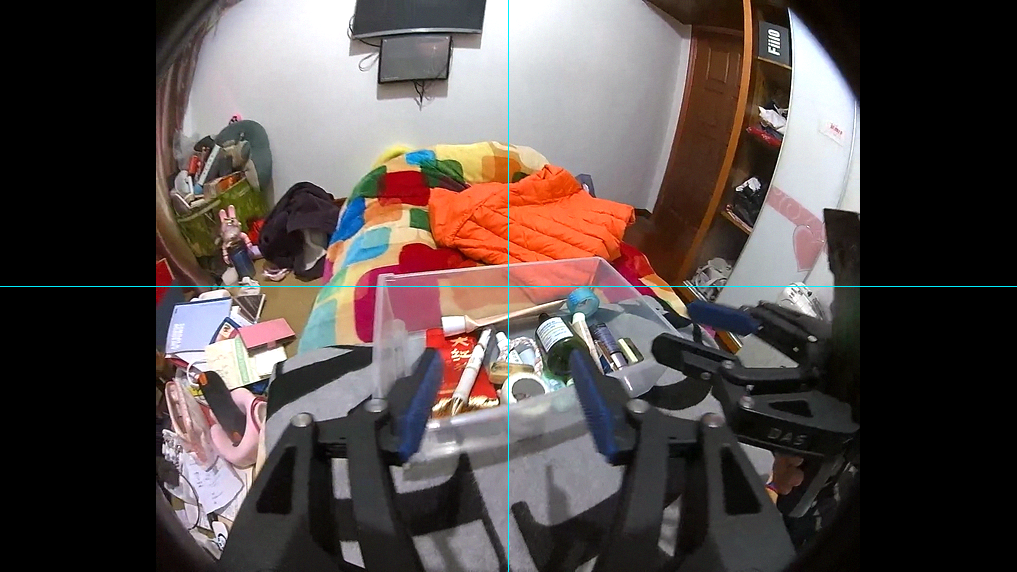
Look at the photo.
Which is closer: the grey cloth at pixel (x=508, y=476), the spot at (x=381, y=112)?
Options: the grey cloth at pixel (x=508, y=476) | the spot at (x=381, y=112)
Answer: the grey cloth at pixel (x=508, y=476)
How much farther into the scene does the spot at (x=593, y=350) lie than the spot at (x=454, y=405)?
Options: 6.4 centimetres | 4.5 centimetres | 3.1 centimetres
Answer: 6.4 centimetres
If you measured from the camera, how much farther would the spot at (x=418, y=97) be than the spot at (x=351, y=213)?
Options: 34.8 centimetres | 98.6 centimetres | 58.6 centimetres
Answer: 58.6 centimetres
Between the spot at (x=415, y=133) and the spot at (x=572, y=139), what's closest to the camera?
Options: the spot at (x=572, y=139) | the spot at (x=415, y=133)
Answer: the spot at (x=415, y=133)
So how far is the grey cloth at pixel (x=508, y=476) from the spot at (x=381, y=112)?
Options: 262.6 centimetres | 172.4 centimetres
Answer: 172.4 centimetres
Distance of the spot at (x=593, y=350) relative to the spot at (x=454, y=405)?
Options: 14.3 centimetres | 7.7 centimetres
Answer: 14.3 centimetres
